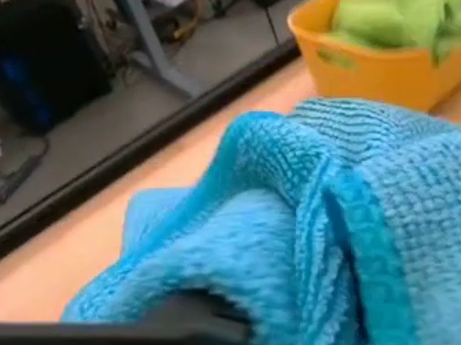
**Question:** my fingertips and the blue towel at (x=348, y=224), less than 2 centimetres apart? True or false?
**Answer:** False.

